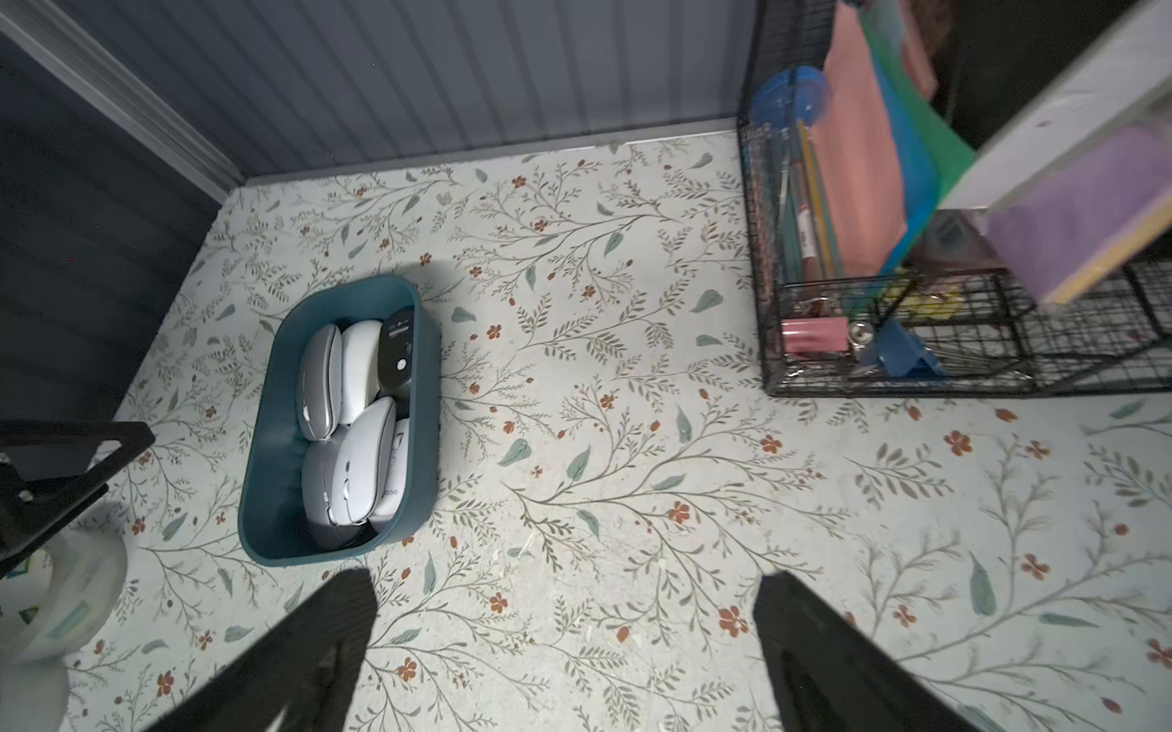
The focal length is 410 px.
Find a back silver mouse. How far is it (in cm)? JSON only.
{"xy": [319, 377], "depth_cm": 40.1}
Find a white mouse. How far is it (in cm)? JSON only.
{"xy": [364, 455], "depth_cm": 35.7}
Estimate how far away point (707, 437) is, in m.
0.349
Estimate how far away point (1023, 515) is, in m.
0.283
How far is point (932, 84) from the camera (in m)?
0.260
